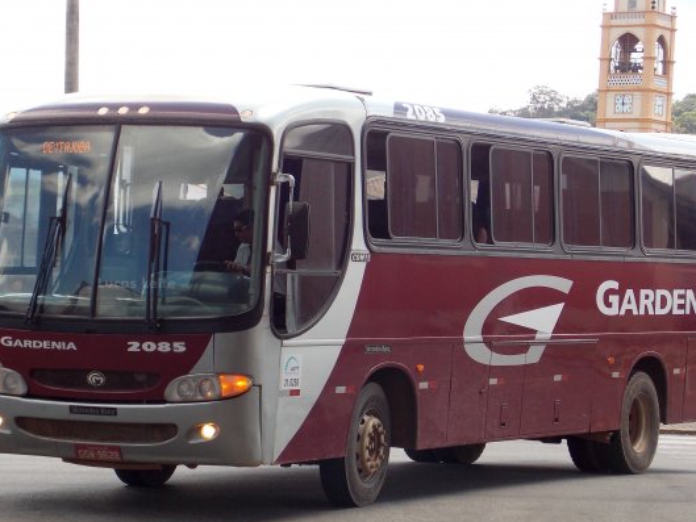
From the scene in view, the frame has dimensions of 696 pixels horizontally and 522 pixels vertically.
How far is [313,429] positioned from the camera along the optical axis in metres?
13.9

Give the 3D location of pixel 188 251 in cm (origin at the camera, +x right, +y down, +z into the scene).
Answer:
(-114, -7, 1317)

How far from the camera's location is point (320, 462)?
14438 mm

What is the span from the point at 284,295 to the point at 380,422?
1.87 meters

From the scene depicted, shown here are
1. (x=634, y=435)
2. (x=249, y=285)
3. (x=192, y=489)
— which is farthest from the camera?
(x=634, y=435)

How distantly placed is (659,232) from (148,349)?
7.92 m

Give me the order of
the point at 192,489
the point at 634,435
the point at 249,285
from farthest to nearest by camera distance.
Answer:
the point at 634,435 → the point at 192,489 → the point at 249,285

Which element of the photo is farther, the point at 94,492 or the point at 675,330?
the point at 675,330

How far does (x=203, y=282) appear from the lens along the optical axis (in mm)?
13189

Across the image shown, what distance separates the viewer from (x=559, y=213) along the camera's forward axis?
17.6 metres

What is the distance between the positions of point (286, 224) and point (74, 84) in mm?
12265

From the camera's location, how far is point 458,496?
1610 centimetres

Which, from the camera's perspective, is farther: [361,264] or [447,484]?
[447,484]

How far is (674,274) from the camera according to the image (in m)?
19.6

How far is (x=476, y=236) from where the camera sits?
1619 centimetres

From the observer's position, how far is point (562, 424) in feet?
58.0

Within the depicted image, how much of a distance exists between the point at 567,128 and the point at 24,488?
21.0 ft

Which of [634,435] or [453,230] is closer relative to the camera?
[453,230]

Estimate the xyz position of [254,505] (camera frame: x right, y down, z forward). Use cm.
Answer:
(-75, 196, 1475)

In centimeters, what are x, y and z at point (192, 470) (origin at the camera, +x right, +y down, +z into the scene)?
(-149, 201, 1773)

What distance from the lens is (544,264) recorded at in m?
17.3

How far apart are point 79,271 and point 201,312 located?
976 millimetres

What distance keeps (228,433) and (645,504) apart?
454 cm
